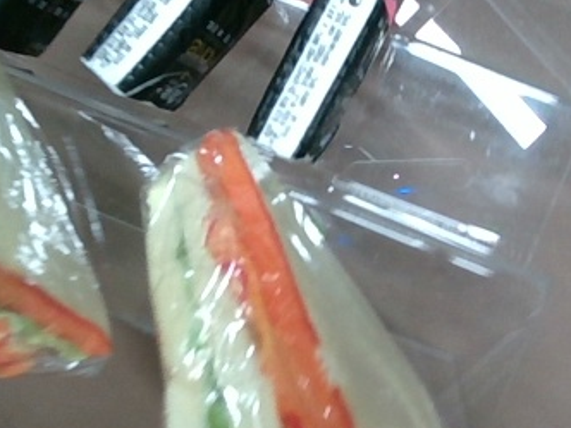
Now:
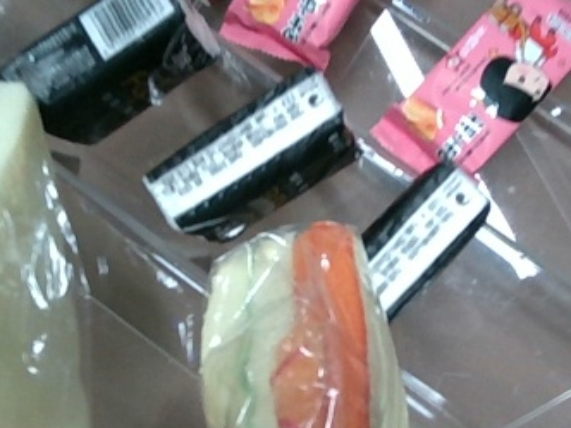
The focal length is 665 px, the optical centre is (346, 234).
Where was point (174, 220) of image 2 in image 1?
[117, 87]
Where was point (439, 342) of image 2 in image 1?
[403, 168]
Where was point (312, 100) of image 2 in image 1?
out of view
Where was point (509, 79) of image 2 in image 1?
out of view
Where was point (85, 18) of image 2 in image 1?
out of view
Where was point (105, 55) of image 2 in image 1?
out of view
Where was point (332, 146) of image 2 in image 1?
out of view
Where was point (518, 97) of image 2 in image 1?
out of view
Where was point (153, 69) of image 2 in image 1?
out of view
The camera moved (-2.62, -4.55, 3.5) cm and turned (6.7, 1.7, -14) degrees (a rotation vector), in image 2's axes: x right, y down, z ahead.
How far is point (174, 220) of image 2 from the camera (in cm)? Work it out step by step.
In image 1: (117, 87)
Lens distortion: small
Corrected for the turn = (117, 87) rotated by (-6.7, -1.7, 14) degrees = (133, 113)
Parallax in y = 113 - 220 = -107 px
Pixels from centre = 113 - 234 = -121 px
Depth = (focal length × move down - pixels from centre × move ahead) / parallax = (665 × (-4.55) - (-121) × 3.5) / (-107) = (-3025.75 - (-423.5)) / (-107) = -2602.25 / (-107) = 24.3 cm
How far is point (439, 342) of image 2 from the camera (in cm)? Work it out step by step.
In image 1: (403, 168)
Lens distortion: small
Corrected for the turn = (403, 168) rotated by (-6.7, -1.7, 14) degrees = (388, 259)
Parallax in y = 259 - 342 = -83 px
Pixels from centre = 259 - 234 = 25 px
Depth = (focal length × move down - pixels from centre × move ahead) / parallax = (665 × (-4.55) - 25 × 3.5) / (-83) = (-3025.75 - 87.5) / (-83) = -3113.25 / (-83) = 37.5 cm
